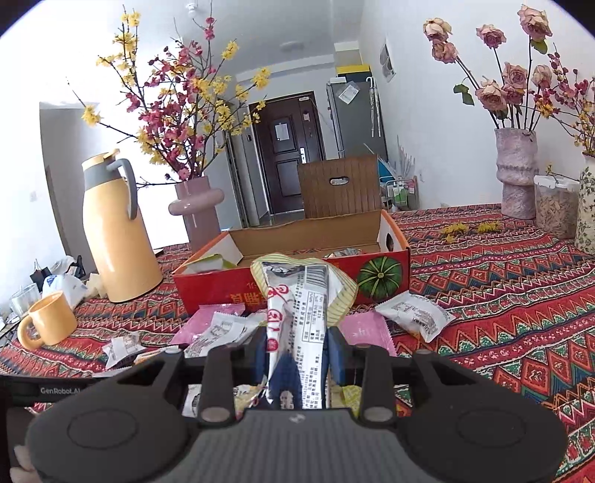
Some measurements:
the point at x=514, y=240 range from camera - 43 cm
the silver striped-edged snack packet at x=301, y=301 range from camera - 14 cm
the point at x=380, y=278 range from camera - 33 cm
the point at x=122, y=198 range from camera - 46 cm
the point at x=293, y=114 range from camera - 433 cm
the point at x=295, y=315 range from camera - 13 cm
